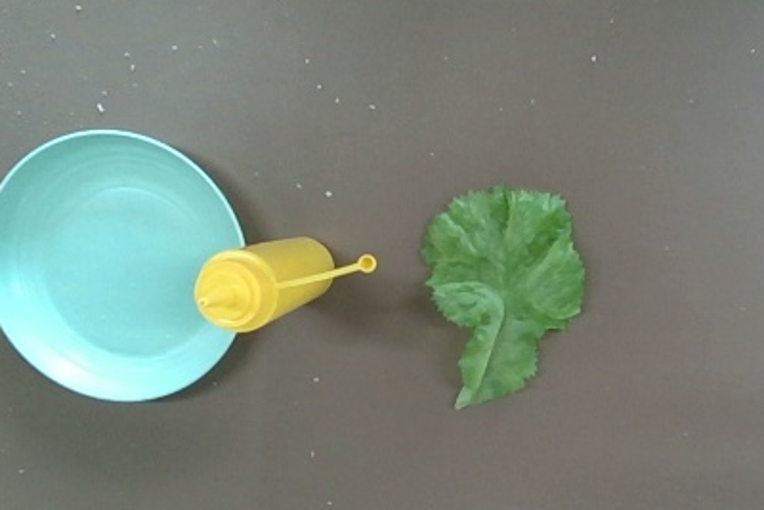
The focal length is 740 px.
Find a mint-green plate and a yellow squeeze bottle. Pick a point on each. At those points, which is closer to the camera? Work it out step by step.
Mint-green plate: pixel (102, 230), depth ≈ 55.0 cm
Yellow squeeze bottle: pixel (247, 287), depth ≈ 40.6 cm
Depths: 40.6 < 55.0
Closer: yellow squeeze bottle
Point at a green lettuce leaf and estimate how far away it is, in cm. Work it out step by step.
Position in the image: (507, 281)
Edges: (487, 190), (528, 378)
Size in pixels = sqrt((528 - 487)^2 + (378 - 190)^2) = 192 px
Real size ≈ 14.4 cm
Depth = focal length * real size / size in pixels = 740 * 14.4 / 192 = 55.5 cm
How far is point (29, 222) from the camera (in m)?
0.543
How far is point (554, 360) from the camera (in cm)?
56.6
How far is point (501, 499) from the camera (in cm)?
58.4
